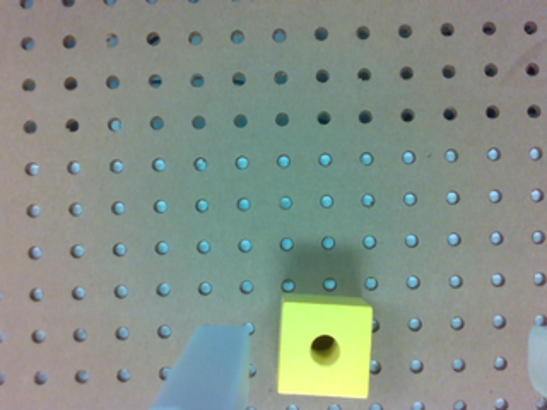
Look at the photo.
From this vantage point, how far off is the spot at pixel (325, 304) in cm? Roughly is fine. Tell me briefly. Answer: About 29 cm from the camera.
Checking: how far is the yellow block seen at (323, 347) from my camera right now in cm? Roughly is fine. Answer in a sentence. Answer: The camera is 31 cm from the yellow block seen at (323, 347).
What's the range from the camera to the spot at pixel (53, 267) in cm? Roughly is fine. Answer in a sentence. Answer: It's roughly 32 cm from the lens.
